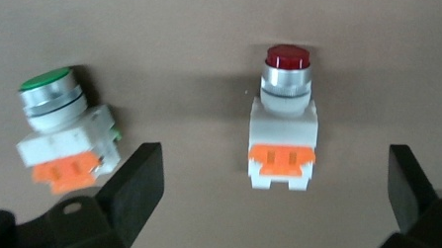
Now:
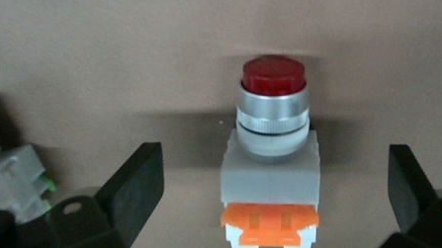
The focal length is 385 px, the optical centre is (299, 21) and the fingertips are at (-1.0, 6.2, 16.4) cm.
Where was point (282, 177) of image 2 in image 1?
[291, 127]
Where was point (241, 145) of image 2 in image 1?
[263, 103]
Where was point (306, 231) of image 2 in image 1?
[305, 166]
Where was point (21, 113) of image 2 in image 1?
[100, 80]
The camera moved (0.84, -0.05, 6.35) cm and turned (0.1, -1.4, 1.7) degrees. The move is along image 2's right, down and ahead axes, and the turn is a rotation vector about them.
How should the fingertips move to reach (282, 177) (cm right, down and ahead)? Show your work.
Same point in image 1: (291, 127)
Lens distortion: small
Without the rotation = (291, 127) rotated by (-0.1, 1.4, -1.7) degrees = (304, 128)
Shift in y = 128 - 177 = -49 px
Pixels from centre = 128 - 21 = 107 px
Depth = (focal length × move down - pixels from centre × move ahead) / shift = (385 × (-0.05) - 107 × 6.35) / (-49) = (-19.25 - 679.45) / (-49) = -698.7 / (-49) = 14.3 cm
Right of the camera = (x - centre x) × depth / focal length = (282 - 299) × 14.3 / 385 = -0.6 cm
Down from the camera = (y - centre y) × depth / focal length = (177 - 21) × 14.3 / 385 = 5.8 cm
From the fingertips = (right, down, depth) - fingertips = (-0.6, 5.8, 14.3) - (-1.0, 6.2, 16.4) = (0.4, -0.4, -2.1) cm
Would the fingertips close on that exact spot? yes
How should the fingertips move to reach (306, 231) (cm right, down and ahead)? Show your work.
Same point in image 1: (305, 166)
Lens distortion: small
Without the rotation = (305, 166) rotated by (-0.1, 1.4, -1.7) degrees = (319, 167)
Shift in y = 167 - 231 = -64 px
Pixels from centre = 167 - 21 = 146 px
Depth = (focal length × move down - pixels from centre × move ahead) / shift = (385 × (-0.05) - 146 × 6.35) / (-64) = (-19.25 - 927.1) / (-64) = -946.35 / (-64) = 14.8 cm
Right of the camera = (x - centre x) × depth / focal length = (306 - 299) × 14.8 / 385 = 0.3 cm
Down from the camera = (y - centre y) × depth / focal length = (231 - 21) × 14.8 / 385 = 8.1 cm
From the fingertips = (right, down, depth) - fingertips = (0.3, 8.1, 14.8) - (-1.0, 6.2, 16.4) = (1.3, 1.9, -1.6) cm
Would the fingertips close on that exact spot? no
